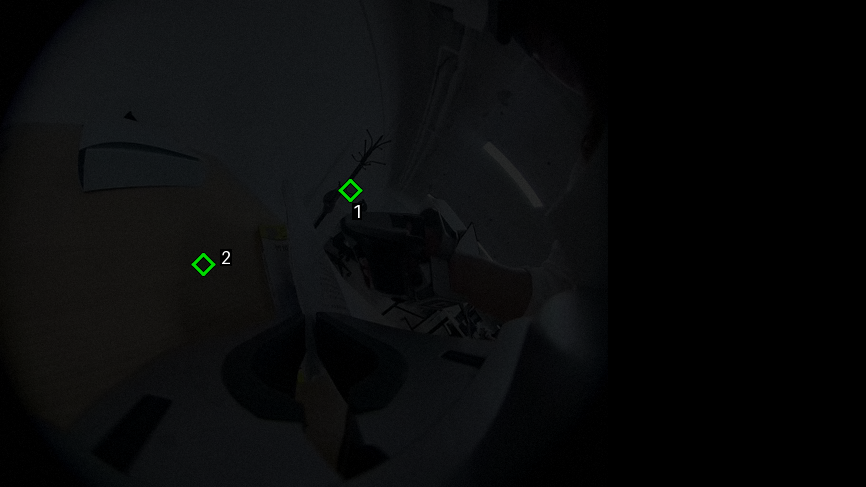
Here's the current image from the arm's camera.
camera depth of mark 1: 210 cm.
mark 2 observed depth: 14 cm.
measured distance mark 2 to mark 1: 228 cm.
